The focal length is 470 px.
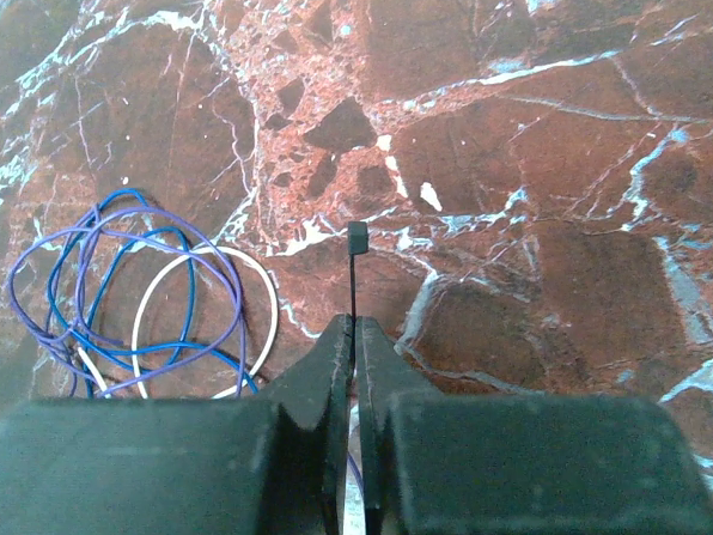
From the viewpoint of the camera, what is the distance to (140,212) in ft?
0.743

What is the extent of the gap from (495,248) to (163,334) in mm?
143

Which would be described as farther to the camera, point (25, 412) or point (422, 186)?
point (422, 186)

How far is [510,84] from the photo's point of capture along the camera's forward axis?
0.525 ft

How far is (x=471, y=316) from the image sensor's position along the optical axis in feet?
0.488

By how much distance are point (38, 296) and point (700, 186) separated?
0.292m

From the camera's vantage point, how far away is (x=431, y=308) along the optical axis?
0.155m

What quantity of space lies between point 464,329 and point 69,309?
198mm

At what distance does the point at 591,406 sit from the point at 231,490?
0.084 feet

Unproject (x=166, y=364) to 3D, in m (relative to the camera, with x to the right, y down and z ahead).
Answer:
(-0.080, 0.041, 0.197)

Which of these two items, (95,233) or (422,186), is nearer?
(422,186)

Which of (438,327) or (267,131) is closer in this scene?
(438,327)

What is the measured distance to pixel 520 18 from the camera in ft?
0.537

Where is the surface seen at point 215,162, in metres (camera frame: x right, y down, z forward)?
(-0.063, -0.048, 0.212)

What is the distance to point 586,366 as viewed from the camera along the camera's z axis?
0.433 ft

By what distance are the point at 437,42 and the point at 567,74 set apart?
0.050 m

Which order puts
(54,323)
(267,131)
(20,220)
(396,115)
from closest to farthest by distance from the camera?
(396,115) < (267,131) < (54,323) < (20,220)

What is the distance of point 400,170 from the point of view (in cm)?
17.1

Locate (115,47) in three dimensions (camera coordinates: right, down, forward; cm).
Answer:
(-13.7, -12.6, 26.6)

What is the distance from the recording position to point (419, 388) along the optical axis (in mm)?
85

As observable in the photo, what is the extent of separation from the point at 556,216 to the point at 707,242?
39 millimetres

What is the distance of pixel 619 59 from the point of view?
0.146m

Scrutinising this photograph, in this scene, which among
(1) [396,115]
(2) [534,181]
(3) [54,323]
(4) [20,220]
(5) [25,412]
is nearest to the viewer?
(5) [25,412]
